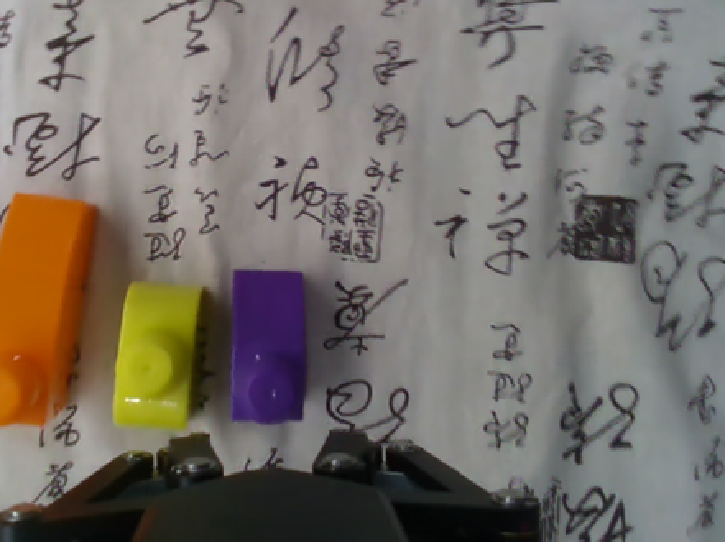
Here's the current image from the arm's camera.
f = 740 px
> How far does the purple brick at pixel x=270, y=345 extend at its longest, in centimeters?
6.6 centimeters
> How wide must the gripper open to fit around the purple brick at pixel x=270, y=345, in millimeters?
30 millimeters
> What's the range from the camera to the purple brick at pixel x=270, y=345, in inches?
12.0 inches
